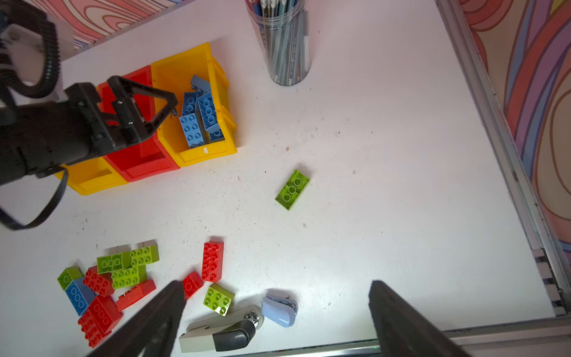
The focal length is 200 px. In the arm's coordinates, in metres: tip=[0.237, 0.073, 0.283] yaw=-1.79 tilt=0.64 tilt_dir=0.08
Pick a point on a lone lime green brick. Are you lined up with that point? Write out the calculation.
Lone lime green brick: at (291, 189)
Spot straight below the gripper: (307, 229)
Offset right in the picture ≈ -0.024 m
Offset up in the picture ≈ 0.067 m
Picture right, in the arm's axes = (cos(yaw), sin(yaw)) = (cos(-1.79), sin(-1.79)) = (-0.217, -0.976)
Picture up, in the arm's axes = (-sin(yaw), cos(yaw)) = (0.976, -0.217)
Move = offset right * picture right + offset up * picture up = -0.024 * (-0.217, -0.976) + 0.067 * (0.976, -0.217) = (0.071, 0.009) m
Goal = tip + move = (0.237, 0.073) + (0.071, 0.009) = (0.308, 0.082) m
Length of the move = sqrt(0.071^2 + 0.009^2) = 0.072 m
Lined up (within 0.02 m)? 0.072 >= 0.02, so no
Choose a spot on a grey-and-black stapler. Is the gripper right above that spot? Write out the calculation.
Grey-and-black stapler: at (222, 332)
Spot straight below the gripper: (307, 229)
Offset right in the picture ≈ -0.135 m
Offset up in the picture ≈ -0.146 m
Picture right, in the arm's axes = (cos(yaw), sin(yaw)) = (cos(-1.79), sin(-1.79)) = (-0.217, -0.976)
Picture up, in the arm's axes = (-sin(yaw), cos(yaw)) = (0.976, -0.217)
Move = offset right * picture right + offset up * picture up = -0.135 * (-0.217, -0.976) + (-0.146) * (0.976, -0.217) = (-0.113, 0.163) m
Goal = tip + move = (0.237, 0.073) + (-0.113, 0.163) = (0.124, 0.236) m
Length of the move = sqrt((-0.113)^2 + 0.163^2) = 0.198 m
Lined up (within 0.02 m)? 0.198 >= 0.02, so no
